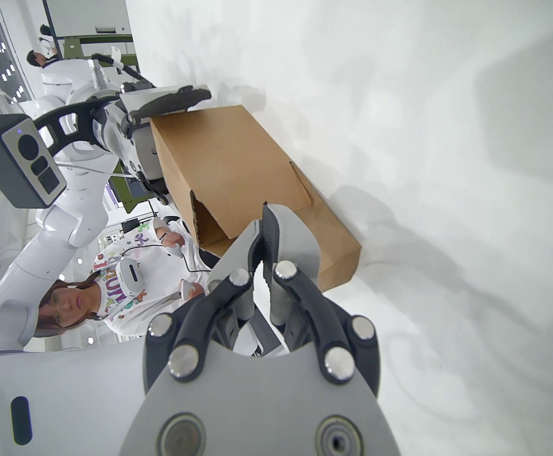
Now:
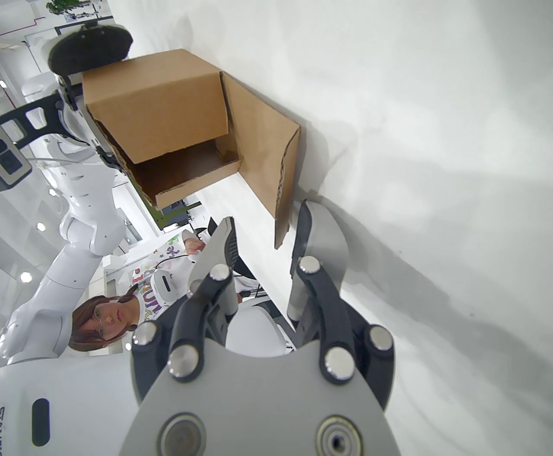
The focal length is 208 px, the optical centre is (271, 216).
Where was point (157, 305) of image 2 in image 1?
[121, 294]
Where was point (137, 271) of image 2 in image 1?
[100, 257]
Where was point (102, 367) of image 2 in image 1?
[80, 364]
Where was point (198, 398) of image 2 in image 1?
on the gripper
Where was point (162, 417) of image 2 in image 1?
on the gripper
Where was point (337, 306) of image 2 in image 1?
on the gripper
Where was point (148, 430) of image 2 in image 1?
on the gripper
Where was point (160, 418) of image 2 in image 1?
on the gripper
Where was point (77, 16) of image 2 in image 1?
out of view
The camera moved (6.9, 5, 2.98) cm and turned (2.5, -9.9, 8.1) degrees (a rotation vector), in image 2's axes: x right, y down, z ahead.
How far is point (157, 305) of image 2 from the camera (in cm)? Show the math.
In image 1: (121, 294)
Lens distortion: too large to triangulate
Estimated depth ~ 82.9 cm
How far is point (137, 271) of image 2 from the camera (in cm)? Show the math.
In image 1: (100, 257)
Lens distortion: too large to triangulate
Estimated depth ~ 91.8 cm
